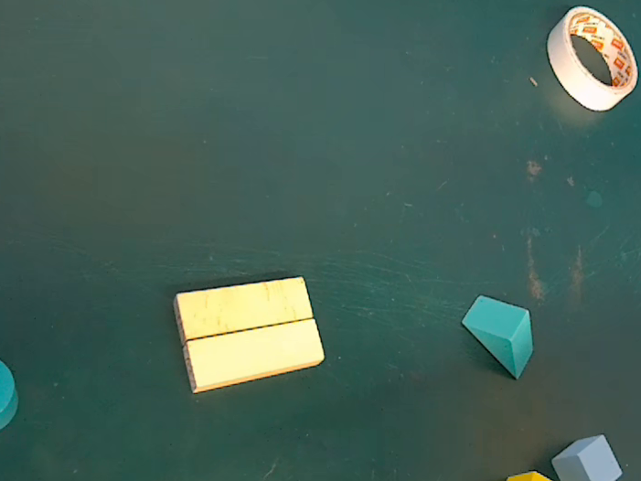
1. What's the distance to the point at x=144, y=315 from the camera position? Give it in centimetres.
36.2
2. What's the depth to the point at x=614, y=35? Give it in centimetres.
59.4
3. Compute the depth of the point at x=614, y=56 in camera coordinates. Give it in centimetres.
58.4
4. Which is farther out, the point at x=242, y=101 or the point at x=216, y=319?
point at x=242, y=101
